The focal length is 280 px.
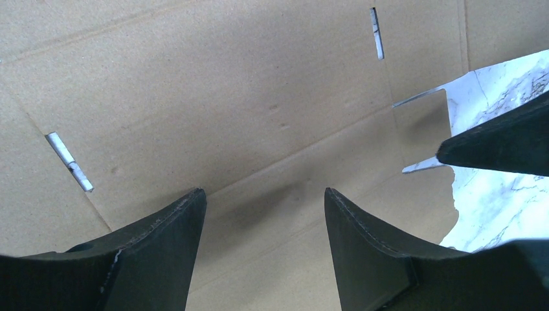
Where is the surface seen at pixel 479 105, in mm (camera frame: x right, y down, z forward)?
(156, -41, 214)

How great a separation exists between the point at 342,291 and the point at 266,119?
3.62 inches

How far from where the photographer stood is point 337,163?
0.18m

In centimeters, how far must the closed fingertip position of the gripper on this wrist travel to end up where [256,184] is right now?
1.4

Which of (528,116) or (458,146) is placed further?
(458,146)

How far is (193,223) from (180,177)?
29 millimetres

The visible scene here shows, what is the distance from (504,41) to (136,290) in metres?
0.27

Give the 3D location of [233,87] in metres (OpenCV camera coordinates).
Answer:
(-0.023, -0.037, 0.144)

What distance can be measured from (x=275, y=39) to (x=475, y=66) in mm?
156

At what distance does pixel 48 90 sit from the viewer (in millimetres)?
117

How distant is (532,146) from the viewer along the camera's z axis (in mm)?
136

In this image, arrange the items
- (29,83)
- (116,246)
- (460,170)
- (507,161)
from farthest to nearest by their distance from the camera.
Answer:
(460,170)
(507,161)
(29,83)
(116,246)

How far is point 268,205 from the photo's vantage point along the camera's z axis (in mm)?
168

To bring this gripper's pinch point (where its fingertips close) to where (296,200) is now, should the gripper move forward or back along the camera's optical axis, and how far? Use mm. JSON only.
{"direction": "forward", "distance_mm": 25}

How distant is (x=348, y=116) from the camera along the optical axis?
0.569ft

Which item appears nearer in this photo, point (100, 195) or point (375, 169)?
point (100, 195)

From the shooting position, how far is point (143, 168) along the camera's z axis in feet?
0.45

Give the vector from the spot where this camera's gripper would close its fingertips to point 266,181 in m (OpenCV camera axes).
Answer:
(0.001, -0.006, 0.015)

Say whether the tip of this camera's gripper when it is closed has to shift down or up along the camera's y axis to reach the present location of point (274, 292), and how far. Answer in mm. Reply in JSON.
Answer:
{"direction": "down", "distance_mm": 70}

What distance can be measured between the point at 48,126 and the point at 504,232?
1.192ft

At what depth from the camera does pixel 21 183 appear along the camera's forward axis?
12.2 centimetres

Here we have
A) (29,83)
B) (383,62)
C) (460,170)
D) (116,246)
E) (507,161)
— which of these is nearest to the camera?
(116,246)

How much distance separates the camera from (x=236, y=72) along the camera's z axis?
14.3 cm

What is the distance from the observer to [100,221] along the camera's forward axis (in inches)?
5.37

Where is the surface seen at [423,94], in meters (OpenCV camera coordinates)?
(0.100, -0.044, 0.191)

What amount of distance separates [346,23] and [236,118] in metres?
0.08
